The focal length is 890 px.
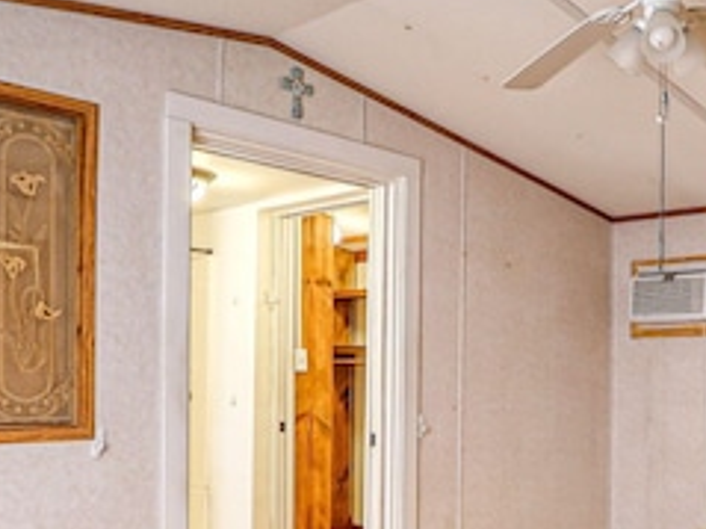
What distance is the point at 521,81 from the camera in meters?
2.70

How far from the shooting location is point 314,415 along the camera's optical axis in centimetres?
552

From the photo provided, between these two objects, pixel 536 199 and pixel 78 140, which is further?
pixel 536 199

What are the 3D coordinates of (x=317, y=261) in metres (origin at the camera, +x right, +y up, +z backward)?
(-0.17, 0.00, -5.65)

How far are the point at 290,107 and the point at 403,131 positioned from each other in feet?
2.03

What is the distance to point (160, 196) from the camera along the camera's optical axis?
3.59 m

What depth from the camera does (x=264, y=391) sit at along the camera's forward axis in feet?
17.7

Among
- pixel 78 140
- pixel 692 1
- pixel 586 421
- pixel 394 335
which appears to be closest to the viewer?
pixel 692 1

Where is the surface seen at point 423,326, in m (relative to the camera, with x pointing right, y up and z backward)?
(0.36, -0.30, -4.33)

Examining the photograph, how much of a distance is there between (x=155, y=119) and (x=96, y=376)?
959 mm

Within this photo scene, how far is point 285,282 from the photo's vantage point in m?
5.47

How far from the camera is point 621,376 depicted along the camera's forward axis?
5.19m

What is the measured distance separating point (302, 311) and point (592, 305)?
1.73 m

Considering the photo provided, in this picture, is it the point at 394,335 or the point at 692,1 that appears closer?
the point at 692,1

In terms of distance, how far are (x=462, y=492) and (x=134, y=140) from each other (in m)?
2.19

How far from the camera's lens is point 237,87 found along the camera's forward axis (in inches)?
150

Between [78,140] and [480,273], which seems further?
[480,273]

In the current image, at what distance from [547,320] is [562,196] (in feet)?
2.41

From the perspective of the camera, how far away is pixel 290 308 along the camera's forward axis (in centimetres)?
547

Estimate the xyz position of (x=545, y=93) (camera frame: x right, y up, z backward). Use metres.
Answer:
(0.82, 0.73, -3.79)

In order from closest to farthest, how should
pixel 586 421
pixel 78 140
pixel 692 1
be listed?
1. pixel 692 1
2. pixel 78 140
3. pixel 586 421

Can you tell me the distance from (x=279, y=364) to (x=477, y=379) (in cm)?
137

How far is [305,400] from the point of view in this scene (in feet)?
18.0
